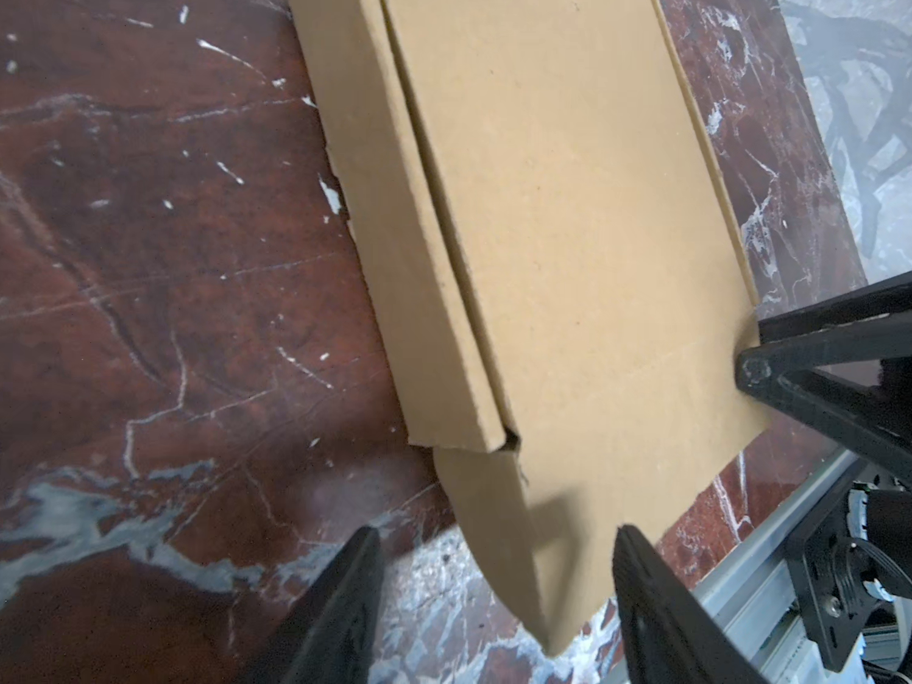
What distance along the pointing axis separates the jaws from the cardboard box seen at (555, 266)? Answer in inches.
1.8 in

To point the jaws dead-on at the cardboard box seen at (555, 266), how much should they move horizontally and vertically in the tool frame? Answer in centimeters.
1.6 cm right; 4.7 cm up

